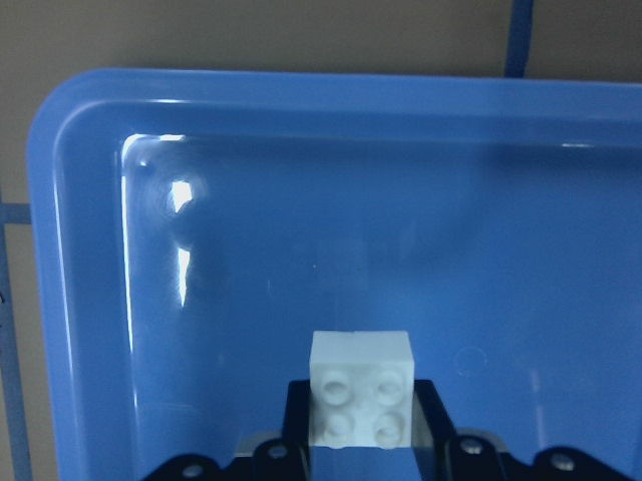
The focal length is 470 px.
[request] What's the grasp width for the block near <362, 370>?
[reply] 3.1 cm
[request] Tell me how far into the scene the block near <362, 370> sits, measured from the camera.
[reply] 14.3 cm
